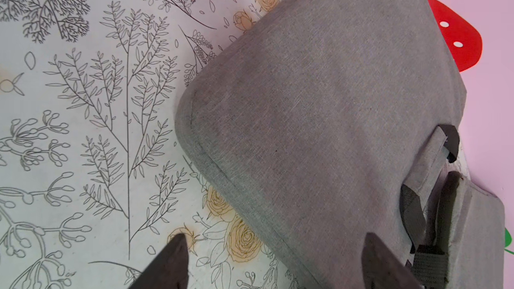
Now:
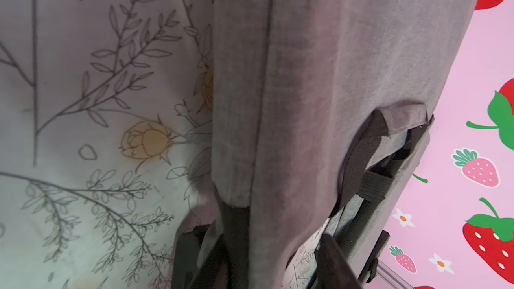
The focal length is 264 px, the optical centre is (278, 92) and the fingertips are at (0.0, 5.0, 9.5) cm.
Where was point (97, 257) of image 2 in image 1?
out of view
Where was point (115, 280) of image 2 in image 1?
out of view
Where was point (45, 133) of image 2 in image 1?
[133, 241]
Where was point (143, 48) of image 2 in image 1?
[171, 190]
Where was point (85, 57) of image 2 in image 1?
[147, 201]
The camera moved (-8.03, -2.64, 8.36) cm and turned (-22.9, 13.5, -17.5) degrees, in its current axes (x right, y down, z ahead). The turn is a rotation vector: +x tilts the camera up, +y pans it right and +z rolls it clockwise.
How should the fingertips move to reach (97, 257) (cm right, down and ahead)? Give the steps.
Match in image 1: out of view, so can't triangulate
Estimated depth ≈ 10.7 cm
Right of the camera ≈ -7.4 cm
Down from the camera ≈ 6.3 cm
Offset = (right, down, depth) - fingertips = (-7.4, 6.3, 10.7) - (0.0, 5.0, 9.5) = (-7.4, 1.3, 1.2) cm
Between the fingers? no
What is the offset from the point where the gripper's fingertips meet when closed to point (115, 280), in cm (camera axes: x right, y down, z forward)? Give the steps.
Match in image 1: out of view, so can't triangulate
Estimated depth ≈ 11.7 cm
Right of the camera ≈ -7.3 cm
Down from the camera ≈ 7.8 cm
Offset = (right, down, depth) - fingertips = (-7.3, 7.8, 11.7) - (0.0, 5.0, 9.5) = (-7.3, 2.8, 2.2) cm
Between the fingers? no
